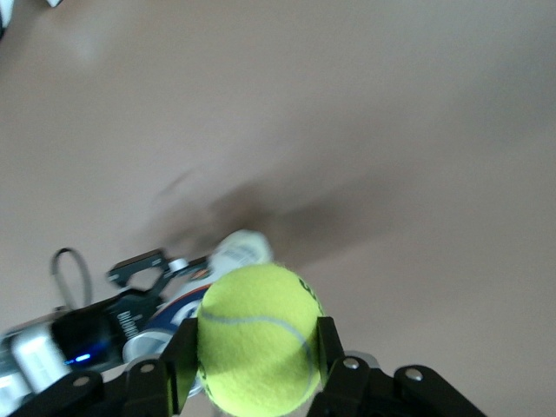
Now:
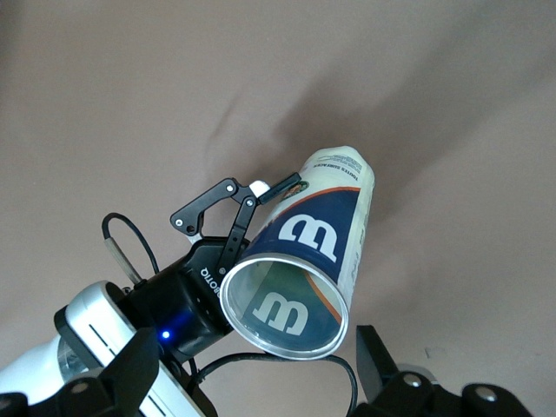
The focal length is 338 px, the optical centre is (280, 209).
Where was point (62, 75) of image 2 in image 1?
[44, 107]
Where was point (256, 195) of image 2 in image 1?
[173, 271]
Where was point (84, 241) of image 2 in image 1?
[28, 236]
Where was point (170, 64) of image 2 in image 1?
[139, 134]
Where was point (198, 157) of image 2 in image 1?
[146, 205]
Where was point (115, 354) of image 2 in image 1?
[44, 374]
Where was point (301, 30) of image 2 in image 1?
[241, 148]
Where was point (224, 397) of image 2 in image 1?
hidden
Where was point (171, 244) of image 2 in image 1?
[108, 260]
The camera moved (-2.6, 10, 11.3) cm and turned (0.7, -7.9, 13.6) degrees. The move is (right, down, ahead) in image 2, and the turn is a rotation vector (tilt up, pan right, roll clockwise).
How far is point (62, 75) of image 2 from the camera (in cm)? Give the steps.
In image 1: (44, 107)
Lens distortion: small
With the camera's turn undone = (44, 107) rotated by (-0.7, 7.9, -13.6) degrees = (93, 168)
Shift in y = 168 - 75 = 93 px
Pixels from centre = 168 - 209 = -41 px
Depth = (focal length · move down - pixels from centre · move ahead) / shift = (338 · 10 - (-41) · 11.3) / 93 = (3380 - (-463.3)) / 93 = 3843.3 / 93 = 41.3 cm
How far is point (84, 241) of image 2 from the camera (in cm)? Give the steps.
In image 1: (28, 236)
Lens distortion: small
With the camera's turn undone = (28, 236) rotated by (-0.7, 7.9, -13.6) degrees = (106, 286)
Shift in y = 286 - 241 = 45 px
Pixels from centre = 286 - 209 = 77 px
Depth = (focal length · move down - pixels from centre · move ahead) / shift = (338 · 10 - 77 · 11.3) / 45 = (3380 - 870.1) / 45 = 2509.9 / 45 = 55.8 cm
